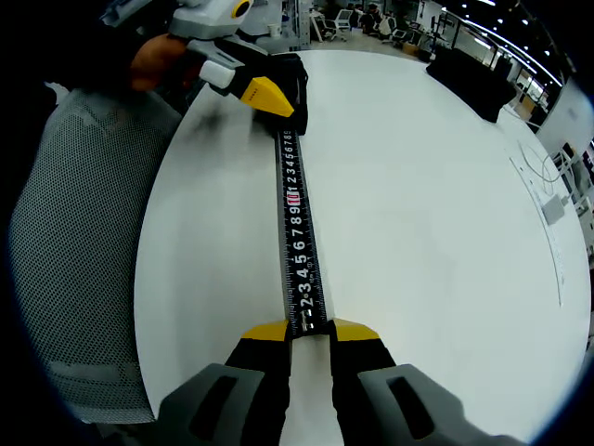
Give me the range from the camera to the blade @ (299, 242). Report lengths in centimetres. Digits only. 13.6
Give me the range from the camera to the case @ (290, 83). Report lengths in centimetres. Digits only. 15.1
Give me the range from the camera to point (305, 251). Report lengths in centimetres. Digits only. 13.4
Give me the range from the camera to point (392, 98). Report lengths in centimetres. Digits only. 24.1
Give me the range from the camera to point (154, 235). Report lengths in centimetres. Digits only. 15.8
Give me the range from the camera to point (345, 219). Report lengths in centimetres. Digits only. 15.5
